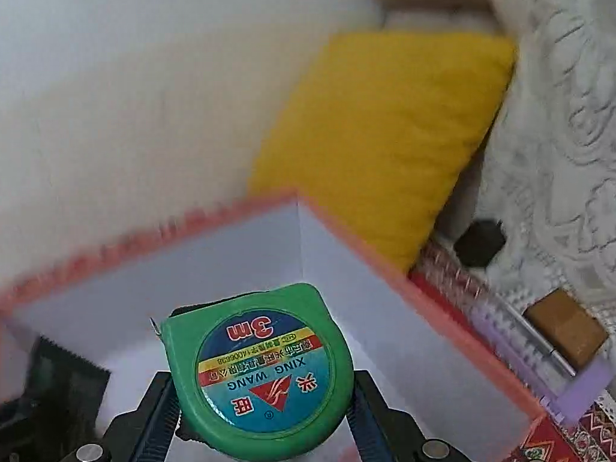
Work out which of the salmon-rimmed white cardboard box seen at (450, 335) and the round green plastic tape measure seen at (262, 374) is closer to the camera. The round green plastic tape measure is nearer.
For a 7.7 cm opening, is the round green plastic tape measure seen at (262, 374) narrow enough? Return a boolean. True
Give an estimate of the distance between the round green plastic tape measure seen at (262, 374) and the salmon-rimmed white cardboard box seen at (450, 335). 17.6 cm or so.
